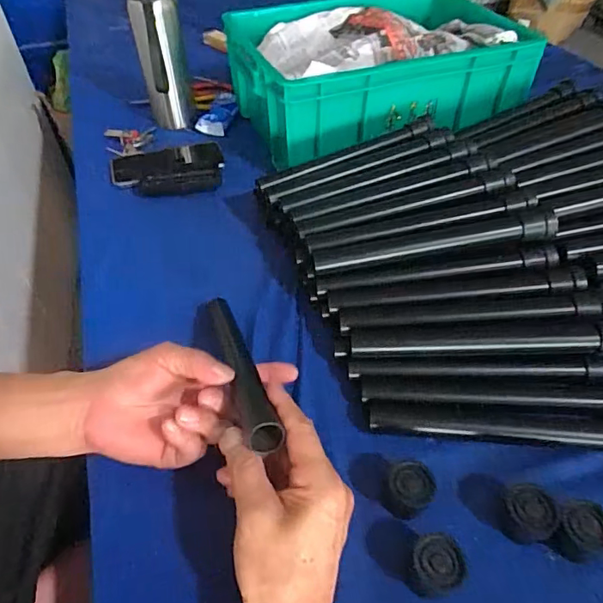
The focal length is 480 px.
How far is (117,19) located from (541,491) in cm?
123.4

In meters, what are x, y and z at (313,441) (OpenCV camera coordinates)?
(0.008, 0.091, 0.307)

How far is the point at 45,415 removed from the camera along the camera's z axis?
1.144ft

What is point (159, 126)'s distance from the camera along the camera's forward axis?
0.797 meters

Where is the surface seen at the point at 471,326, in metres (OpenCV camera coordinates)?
(0.155, 0.023, 0.436)

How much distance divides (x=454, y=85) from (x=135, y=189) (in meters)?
0.469

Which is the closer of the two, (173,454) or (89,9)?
(173,454)

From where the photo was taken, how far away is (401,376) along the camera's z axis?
17.00 inches

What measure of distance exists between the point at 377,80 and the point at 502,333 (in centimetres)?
37.2

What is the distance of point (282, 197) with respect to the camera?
1.833ft

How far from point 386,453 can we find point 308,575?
0.147 meters

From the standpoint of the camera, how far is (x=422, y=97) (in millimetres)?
663

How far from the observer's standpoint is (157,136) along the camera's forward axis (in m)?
0.769

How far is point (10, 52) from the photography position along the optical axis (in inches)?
54.98

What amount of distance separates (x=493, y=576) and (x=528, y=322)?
21.3 centimetres

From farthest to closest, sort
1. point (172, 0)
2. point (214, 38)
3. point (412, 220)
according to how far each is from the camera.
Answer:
1. point (214, 38)
2. point (172, 0)
3. point (412, 220)

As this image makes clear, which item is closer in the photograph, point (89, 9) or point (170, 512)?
point (170, 512)

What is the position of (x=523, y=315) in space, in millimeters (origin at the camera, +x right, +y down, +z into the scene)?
(204, 13, 439)

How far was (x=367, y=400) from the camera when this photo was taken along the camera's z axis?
1.380 ft

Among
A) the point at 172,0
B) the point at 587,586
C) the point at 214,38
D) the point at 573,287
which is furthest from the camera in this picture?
the point at 214,38

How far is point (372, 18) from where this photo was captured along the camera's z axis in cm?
73.1

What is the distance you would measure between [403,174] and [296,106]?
166 mm
